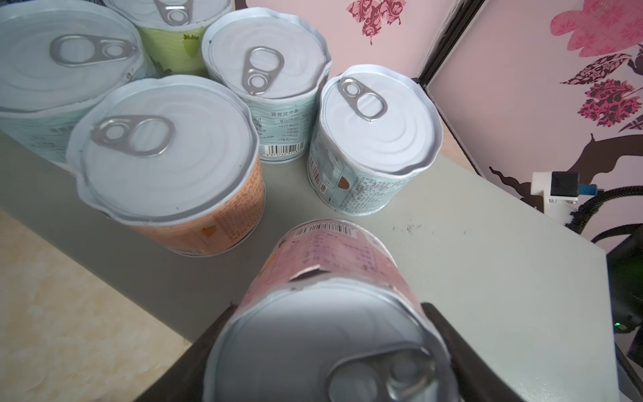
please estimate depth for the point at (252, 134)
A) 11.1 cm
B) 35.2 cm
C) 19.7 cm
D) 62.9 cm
A) 11.1 cm

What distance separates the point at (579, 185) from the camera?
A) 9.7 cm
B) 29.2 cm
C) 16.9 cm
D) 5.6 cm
B) 29.2 cm

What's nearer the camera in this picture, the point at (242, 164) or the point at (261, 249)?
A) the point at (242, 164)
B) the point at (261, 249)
A) the point at (242, 164)

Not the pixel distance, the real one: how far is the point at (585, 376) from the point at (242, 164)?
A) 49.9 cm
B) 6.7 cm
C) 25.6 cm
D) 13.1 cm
C) 25.6 cm

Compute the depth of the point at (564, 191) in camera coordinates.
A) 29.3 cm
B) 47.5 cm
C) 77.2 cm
A) 29.3 cm

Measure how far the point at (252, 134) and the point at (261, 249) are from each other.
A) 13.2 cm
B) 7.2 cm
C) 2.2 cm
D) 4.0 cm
B) 7.2 cm

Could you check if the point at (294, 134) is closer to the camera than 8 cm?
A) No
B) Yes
A) No

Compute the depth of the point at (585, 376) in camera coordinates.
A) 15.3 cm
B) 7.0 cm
A) 15.3 cm

